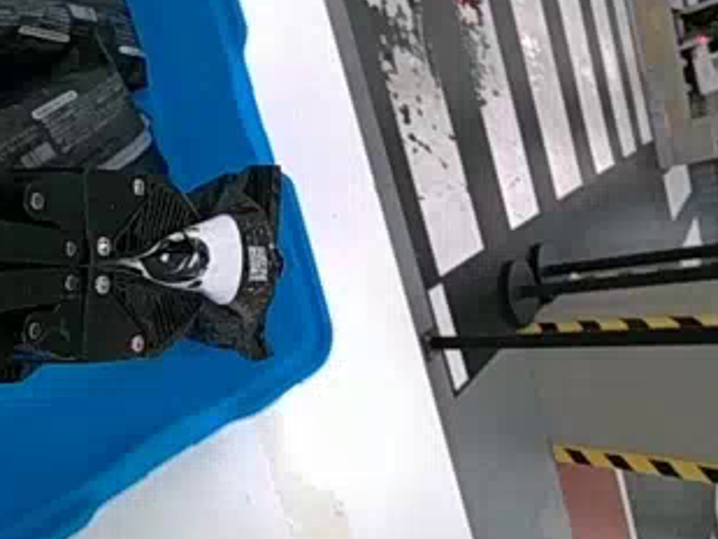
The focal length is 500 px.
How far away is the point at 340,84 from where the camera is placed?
462 millimetres

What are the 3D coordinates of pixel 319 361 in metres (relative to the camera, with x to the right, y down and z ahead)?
(-0.024, 0.055, 0.303)

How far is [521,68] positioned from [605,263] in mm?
1243

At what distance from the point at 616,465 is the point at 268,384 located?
2571 mm

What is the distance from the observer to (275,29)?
41.0cm

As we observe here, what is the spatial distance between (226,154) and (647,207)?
17.871 ft

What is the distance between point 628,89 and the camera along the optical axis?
494.4 centimetres

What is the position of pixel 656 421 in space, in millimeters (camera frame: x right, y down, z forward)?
(1300, 666, 2189)

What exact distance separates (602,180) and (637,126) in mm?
1692

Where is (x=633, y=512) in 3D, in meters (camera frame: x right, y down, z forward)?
(1.842, 1.634, 3.365)

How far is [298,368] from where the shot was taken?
29.6cm

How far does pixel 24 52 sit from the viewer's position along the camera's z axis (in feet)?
0.772

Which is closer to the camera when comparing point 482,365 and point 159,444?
point 159,444

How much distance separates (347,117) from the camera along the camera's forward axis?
0.464 meters

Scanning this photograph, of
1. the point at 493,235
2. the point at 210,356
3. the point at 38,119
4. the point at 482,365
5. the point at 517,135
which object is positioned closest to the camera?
the point at 38,119

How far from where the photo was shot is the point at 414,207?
1897mm

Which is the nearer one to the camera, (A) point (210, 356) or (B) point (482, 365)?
(A) point (210, 356)

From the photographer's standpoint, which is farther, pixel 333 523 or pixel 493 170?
pixel 493 170

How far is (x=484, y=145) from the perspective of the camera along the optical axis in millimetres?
2401

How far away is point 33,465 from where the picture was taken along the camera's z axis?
0.225 meters

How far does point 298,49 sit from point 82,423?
0.331 meters

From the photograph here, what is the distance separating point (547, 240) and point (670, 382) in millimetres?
1022

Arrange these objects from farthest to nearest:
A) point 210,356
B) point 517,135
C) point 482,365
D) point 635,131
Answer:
point 635,131
point 517,135
point 482,365
point 210,356
